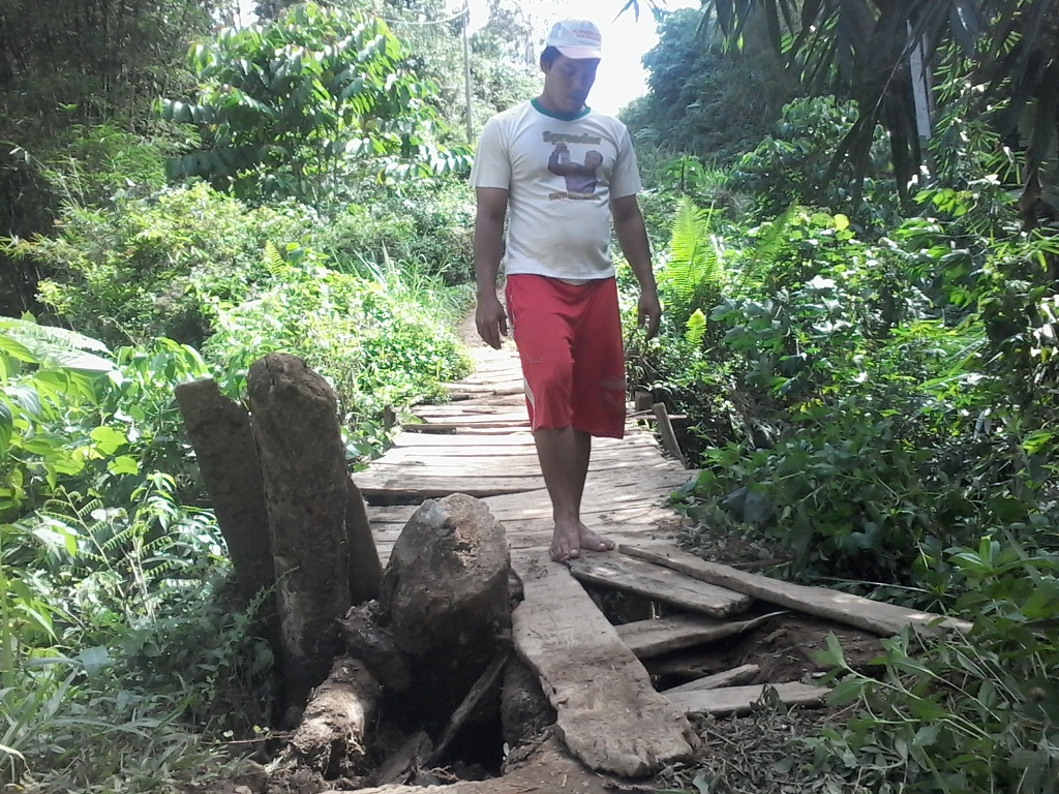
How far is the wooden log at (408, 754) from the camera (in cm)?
244.7
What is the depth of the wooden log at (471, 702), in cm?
257.2
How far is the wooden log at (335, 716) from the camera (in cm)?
235.5
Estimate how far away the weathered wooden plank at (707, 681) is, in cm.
227.3
